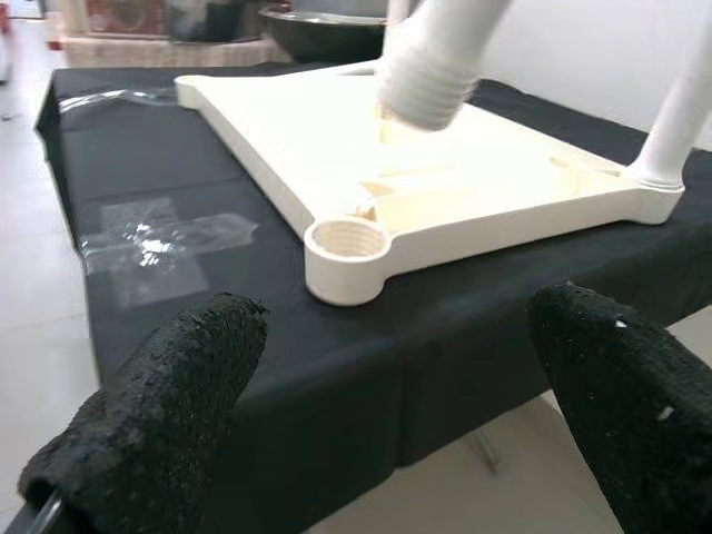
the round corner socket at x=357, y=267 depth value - 30.4 centimetres
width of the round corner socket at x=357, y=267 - 5.5 centimetres
